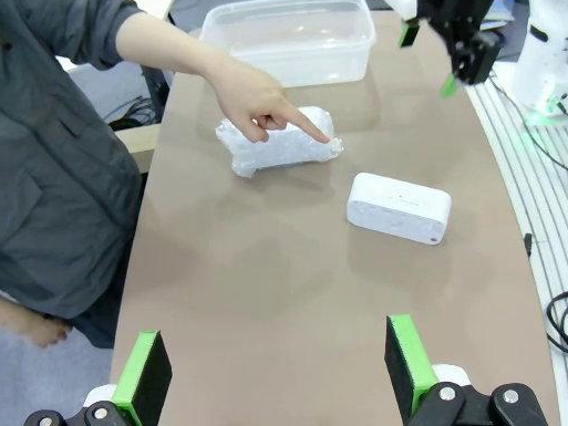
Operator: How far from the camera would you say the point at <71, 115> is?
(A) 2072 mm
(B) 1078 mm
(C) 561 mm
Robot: (C)
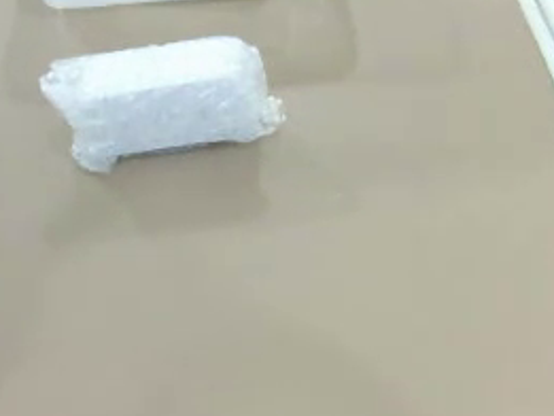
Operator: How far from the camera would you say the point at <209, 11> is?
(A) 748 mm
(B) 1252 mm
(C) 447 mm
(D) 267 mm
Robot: (A)
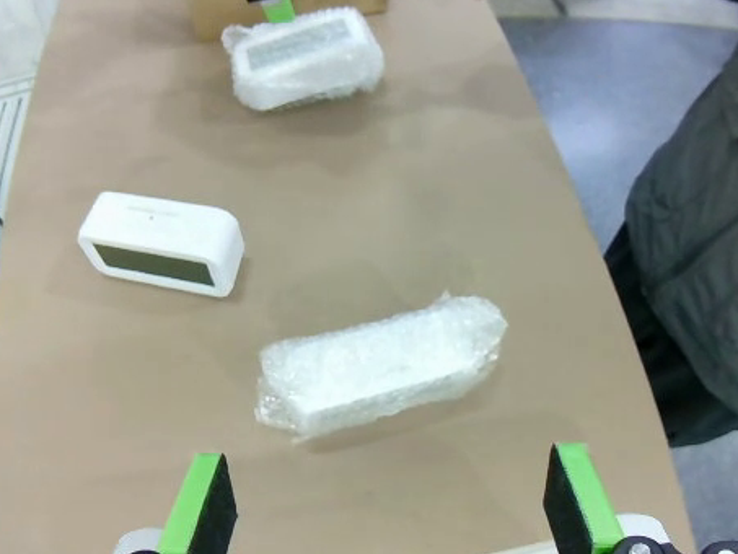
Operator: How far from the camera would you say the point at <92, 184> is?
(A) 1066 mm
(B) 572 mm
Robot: (B)
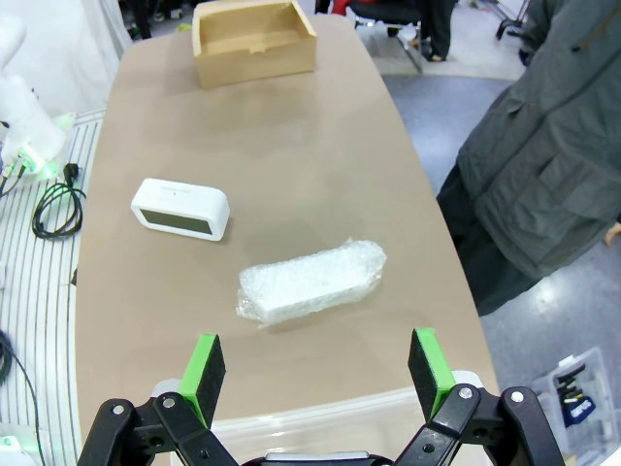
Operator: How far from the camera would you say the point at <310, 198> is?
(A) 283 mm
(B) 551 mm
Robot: (B)
